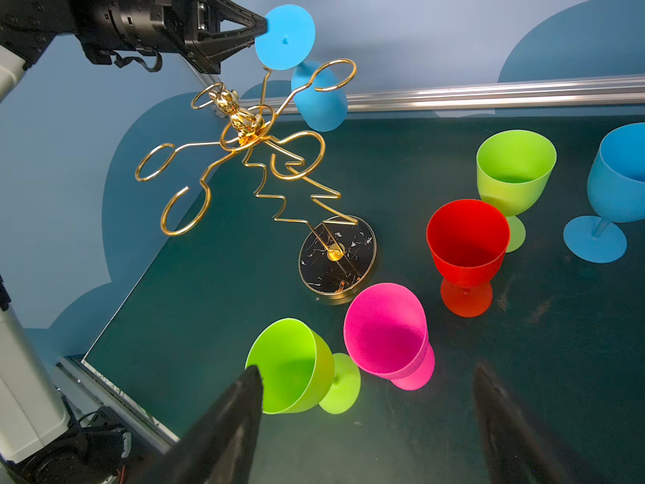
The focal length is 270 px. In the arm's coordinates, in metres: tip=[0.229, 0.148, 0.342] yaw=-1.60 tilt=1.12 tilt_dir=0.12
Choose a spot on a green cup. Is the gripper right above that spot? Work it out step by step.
Green cup: at (516, 155)
Where the gripper would land: (436, 416)
Error right in the image ~ 0.160 m
Error up in the image ~ 0.264 m
Image right, in the arm's axes = (cos(yaw), sin(yaw)) = (cos(-1.60), sin(-1.60)) = (-0.029, -1.000)
Image up, in the arm's axes = (-sin(yaw), cos(yaw)) = (1.000, -0.029)
Move = error right * image right + error up * image up = 0.160 * (-0.029, -1.000) + 0.264 * (1.000, -0.029) = (0.259, -0.168) m
Target = tip + move = (0.229, 0.148) + (0.259, -0.168) = (0.488, -0.020) m
Length of the move = sqrt(0.259**2 + (-0.168)**2) = 0.309 m
Lined up (within 0.02 m)? 0.309 >= 0.02, so no
